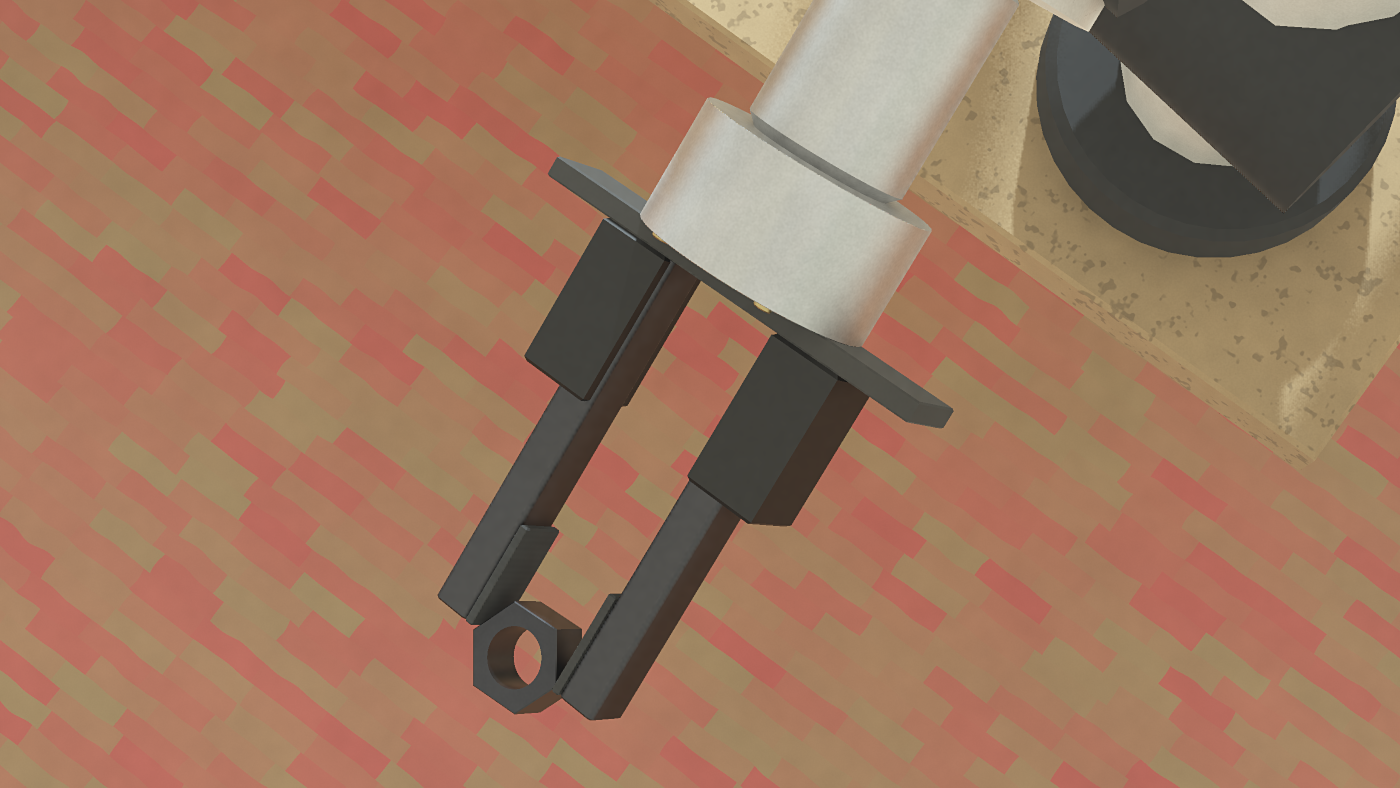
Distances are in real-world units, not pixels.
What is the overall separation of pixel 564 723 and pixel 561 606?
8.2 cm

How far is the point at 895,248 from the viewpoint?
1.983 ft

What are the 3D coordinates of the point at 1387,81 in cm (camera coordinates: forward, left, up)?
(81.8, -22.9, 10.4)

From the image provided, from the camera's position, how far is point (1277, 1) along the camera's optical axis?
818 millimetres

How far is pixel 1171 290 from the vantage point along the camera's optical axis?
0.976 metres

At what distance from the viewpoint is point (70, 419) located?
1.756 m

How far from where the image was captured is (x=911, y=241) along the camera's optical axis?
608 mm

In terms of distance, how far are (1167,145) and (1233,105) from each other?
0.104 m

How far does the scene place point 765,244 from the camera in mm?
593

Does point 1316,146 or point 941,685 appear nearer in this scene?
point 1316,146

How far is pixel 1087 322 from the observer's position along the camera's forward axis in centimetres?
176.7

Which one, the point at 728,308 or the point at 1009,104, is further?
the point at 728,308

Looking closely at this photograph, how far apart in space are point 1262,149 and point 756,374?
309 millimetres

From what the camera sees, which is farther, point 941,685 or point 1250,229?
point 941,685

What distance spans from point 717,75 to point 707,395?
0.784 feet

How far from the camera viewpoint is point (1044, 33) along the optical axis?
0.995 metres

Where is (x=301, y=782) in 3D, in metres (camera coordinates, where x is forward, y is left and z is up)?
(1.710, 0.278, -0.271)

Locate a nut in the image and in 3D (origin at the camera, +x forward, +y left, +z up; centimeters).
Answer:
(500, 655), at (65.3, 5.3, -7.0)
